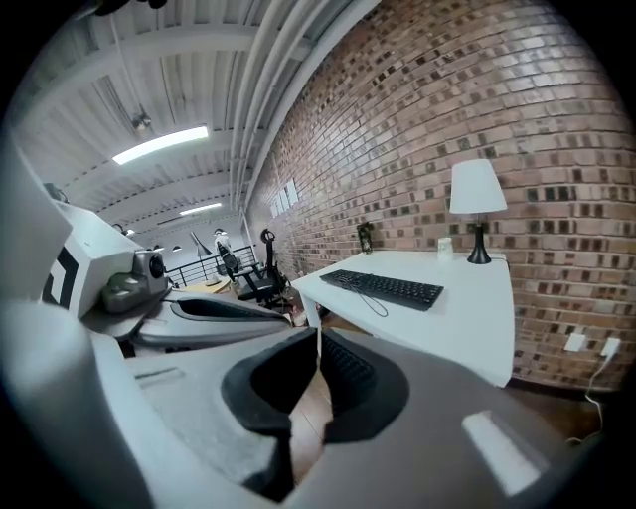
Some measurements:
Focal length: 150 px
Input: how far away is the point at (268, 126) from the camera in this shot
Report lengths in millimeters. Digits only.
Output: 1839
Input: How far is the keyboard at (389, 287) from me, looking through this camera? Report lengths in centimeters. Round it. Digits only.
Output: 42
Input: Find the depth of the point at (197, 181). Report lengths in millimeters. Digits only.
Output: 2709
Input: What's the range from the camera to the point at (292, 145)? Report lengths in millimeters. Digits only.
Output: 1459
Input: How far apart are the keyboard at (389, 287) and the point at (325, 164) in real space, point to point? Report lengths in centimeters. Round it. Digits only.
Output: 111
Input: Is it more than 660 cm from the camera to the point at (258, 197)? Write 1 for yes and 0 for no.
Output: 0
